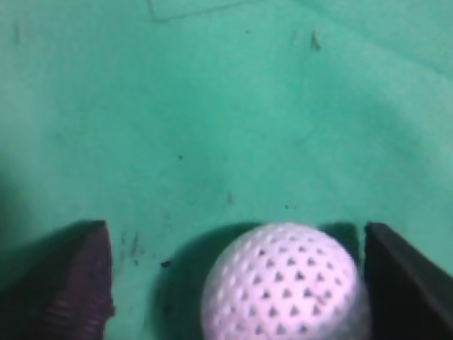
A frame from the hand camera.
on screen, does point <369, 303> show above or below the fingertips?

below

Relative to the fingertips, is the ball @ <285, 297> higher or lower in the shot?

lower

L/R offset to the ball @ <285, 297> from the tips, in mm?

11mm to the right

